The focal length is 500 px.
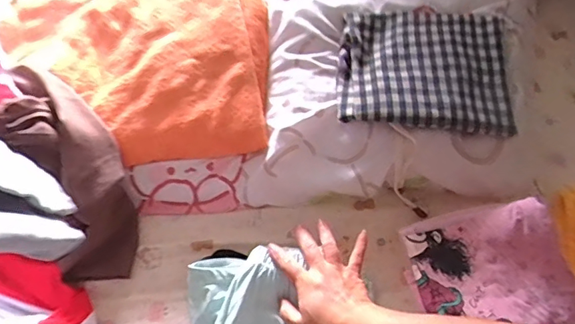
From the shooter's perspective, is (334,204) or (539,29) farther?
(539,29)

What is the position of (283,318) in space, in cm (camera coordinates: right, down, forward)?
(-0.5, 18.8, 60.2)

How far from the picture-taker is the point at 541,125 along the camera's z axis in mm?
756

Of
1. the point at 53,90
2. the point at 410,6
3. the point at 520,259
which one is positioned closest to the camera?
the point at 520,259

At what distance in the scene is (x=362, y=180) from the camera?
64.8 cm

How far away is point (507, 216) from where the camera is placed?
0.60 meters

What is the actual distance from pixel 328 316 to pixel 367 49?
36.2cm

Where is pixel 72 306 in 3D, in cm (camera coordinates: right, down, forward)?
(-26.2, 17.7, 62.2)

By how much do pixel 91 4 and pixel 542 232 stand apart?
2.189 feet

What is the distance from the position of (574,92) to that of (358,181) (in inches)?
16.08

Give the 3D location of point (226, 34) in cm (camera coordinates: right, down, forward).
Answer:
(-8.4, -17.5, 69.8)

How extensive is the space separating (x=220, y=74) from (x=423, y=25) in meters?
0.29

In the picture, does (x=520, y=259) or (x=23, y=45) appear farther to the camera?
(x=23, y=45)

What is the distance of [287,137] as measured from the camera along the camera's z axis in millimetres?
668

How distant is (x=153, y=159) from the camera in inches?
26.62

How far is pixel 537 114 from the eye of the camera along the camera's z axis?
75.1 cm

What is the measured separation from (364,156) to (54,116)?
15.18 inches

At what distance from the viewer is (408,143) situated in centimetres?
63.0

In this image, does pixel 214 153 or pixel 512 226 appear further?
pixel 214 153

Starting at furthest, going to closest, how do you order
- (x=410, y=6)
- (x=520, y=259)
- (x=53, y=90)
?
(x=410, y=6), (x=53, y=90), (x=520, y=259)

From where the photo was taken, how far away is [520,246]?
580 mm

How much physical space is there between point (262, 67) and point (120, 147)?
22.0 centimetres

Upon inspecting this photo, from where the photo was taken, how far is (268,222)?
26.69 inches
